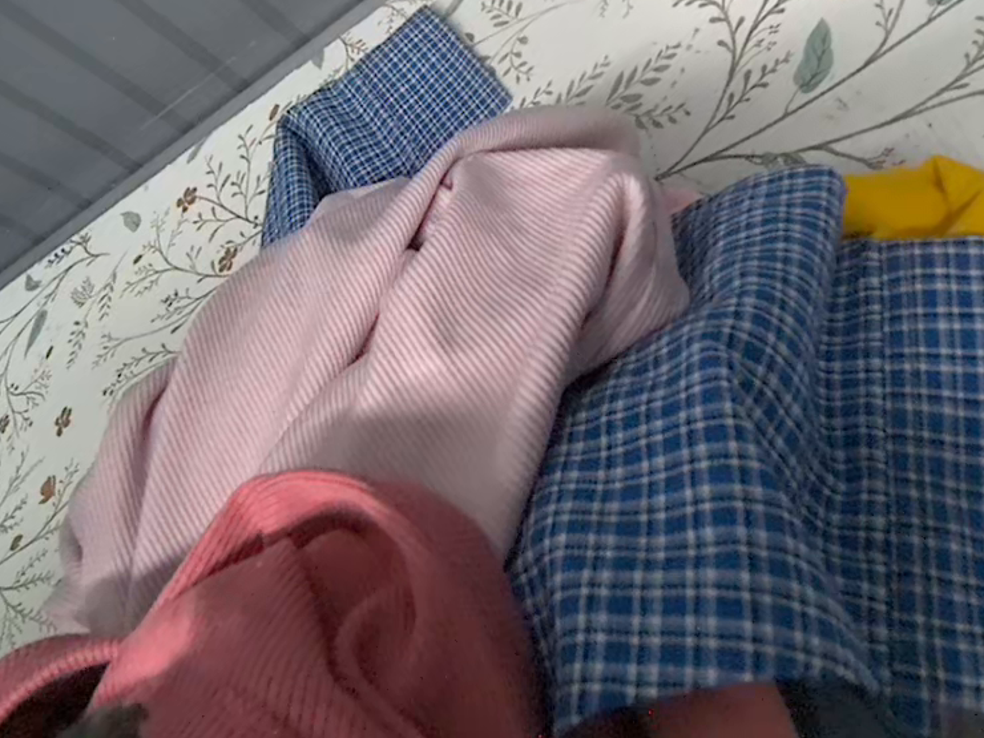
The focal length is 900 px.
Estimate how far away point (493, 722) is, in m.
0.146
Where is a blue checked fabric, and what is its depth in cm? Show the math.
Pixel: (386, 115)
Edge pixels: (265, 207), (471, 53)
Apparent size = √((471 − 265)² + (207 − 53)²) = 257 px
True size ≈ 12.9 cm
Depth = focal length × true size / apparent size = 900 × 12.9 / 257 = 45.2 cm
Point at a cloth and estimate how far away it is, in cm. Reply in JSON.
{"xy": [386, 353], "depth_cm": 20.3}
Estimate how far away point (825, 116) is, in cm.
34.0
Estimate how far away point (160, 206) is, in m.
0.585
